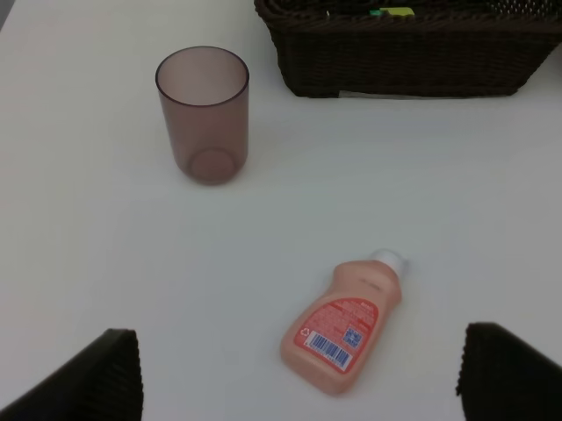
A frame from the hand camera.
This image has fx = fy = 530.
The arm's lateral step to align the jaws with the mauve cup is seven centimetres left.
To point right at the dark basket at (461, 48), I need to shift fifteen centimetres right and two centimetres up.
The up/down move of the end effector in its own frame that lines it up with the pink bottle is fourteen centimetres down.
With respect to the fingers, the pink bottle is located on the right.
Measured along the approach axis, the fingertips are short of the mauve cup by thirty-four centimetres.
Moving straight along its axis, the tool tip reaches the level of the pink bottle after nineteen centimetres.
Only counting the approach direction, the dark basket at (461, 48) is forward of the fingertip plane by thirty-nine centimetres.
